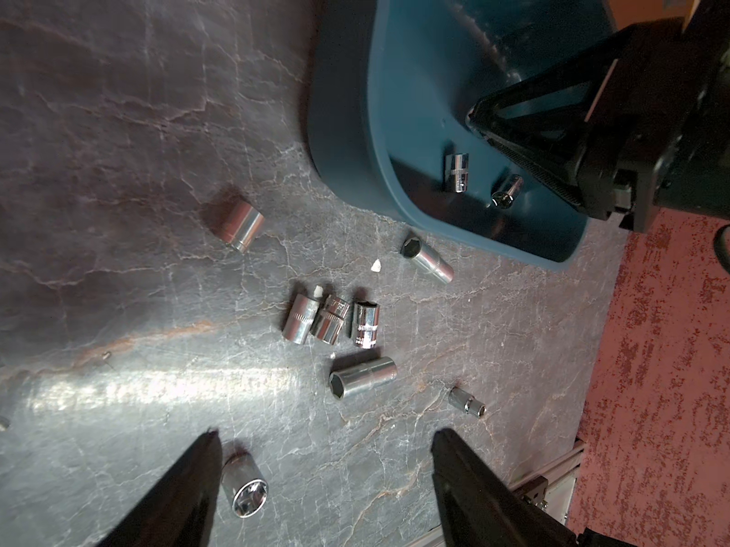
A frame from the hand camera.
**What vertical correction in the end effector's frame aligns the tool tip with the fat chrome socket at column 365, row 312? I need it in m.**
0.021 m down.

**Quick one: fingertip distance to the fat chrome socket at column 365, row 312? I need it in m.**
0.104 m.

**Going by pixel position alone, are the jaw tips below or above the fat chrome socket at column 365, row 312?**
Below.

